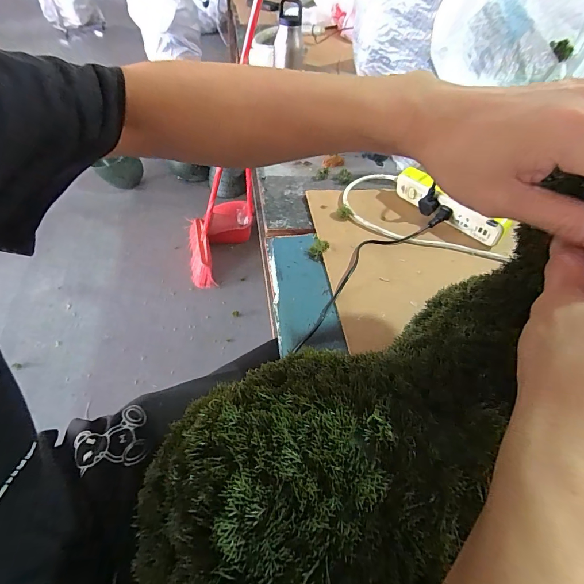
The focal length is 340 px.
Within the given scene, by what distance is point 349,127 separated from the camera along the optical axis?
0.23 metres

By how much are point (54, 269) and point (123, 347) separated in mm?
592

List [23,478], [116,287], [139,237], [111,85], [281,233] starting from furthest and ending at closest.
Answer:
[139,237] → [116,287] → [281,233] → [23,478] → [111,85]

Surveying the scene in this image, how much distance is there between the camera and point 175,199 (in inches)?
72.30

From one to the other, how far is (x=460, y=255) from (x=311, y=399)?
1.477ft

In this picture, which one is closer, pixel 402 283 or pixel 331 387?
pixel 331 387

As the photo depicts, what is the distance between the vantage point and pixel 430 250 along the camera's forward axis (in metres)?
0.57

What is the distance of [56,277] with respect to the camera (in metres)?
1.50

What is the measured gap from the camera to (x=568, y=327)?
0.528ft

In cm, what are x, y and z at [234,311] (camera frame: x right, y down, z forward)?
(-23.6, 7.9, 140.2)

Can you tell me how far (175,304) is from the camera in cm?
138.9

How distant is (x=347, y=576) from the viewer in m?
0.17

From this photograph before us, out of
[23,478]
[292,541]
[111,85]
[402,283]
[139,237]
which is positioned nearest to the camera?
[292,541]

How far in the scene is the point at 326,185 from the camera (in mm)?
689

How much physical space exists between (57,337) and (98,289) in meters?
0.25

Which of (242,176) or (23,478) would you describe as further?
(242,176)

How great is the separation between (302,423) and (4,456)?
0.27m

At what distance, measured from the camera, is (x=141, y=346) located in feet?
4.20

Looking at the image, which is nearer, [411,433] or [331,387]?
[411,433]

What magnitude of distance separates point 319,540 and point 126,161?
1.96 meters

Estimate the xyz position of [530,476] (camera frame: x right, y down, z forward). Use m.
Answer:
(0.091, 0.071, 0.132)

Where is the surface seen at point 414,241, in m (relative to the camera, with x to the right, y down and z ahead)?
(0.208, -0.085, 0.583)

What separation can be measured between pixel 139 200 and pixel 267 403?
1880 mm
